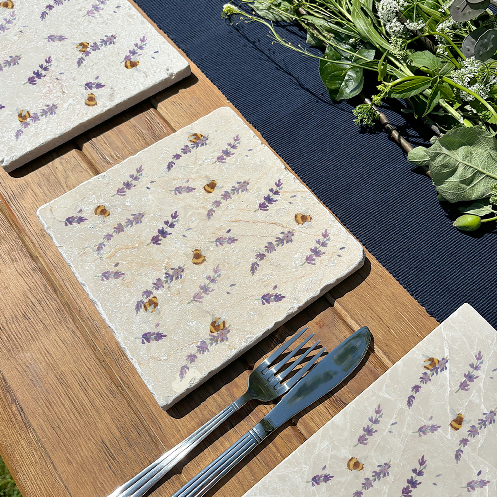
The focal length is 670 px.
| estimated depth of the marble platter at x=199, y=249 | 53.2 cm |
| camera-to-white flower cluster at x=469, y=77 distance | 55.9 cm |
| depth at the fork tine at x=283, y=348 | 50.5 cm |
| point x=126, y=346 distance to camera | 50.1 cm |
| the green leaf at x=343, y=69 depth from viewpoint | 62.2 cm |
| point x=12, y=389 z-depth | 49.6 cm |
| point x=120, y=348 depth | 51.0 cm |
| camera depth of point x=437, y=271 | 55.5 cm |
